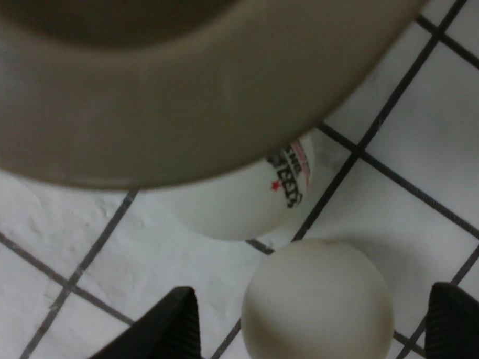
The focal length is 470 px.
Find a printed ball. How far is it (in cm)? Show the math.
Position in the image: (247, 209)
Edge pixels: (186, 226), (311, 173)
Span in pixels = √((311 − 186)² + (226 − 173)²) = 136 px
True span ≈ 3.4 cm
Distance from the camera = focal length × true span ÷ span in pixels = 470 × 3.4 ÷ 136 = 11.8 cm
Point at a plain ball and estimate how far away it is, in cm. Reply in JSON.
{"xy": [317, 309], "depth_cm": 11.6}
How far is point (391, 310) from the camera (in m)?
0.130
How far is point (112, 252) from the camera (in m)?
0.143
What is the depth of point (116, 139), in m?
0.051
